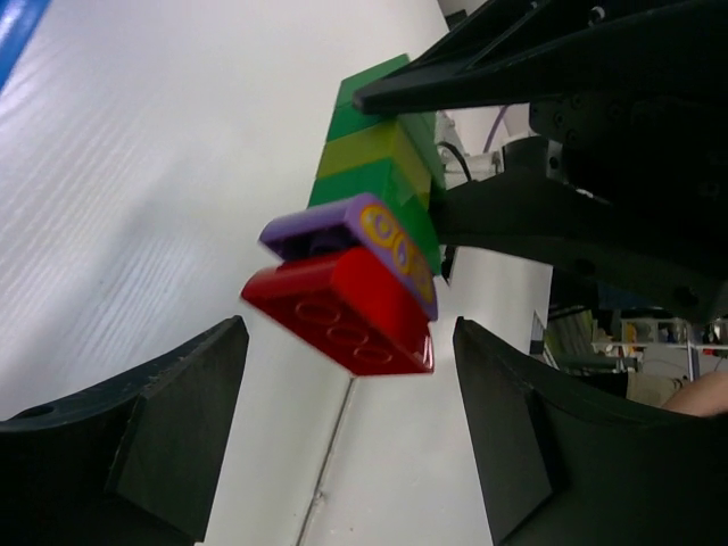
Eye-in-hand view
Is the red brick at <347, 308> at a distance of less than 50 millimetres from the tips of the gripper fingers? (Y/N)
Y.

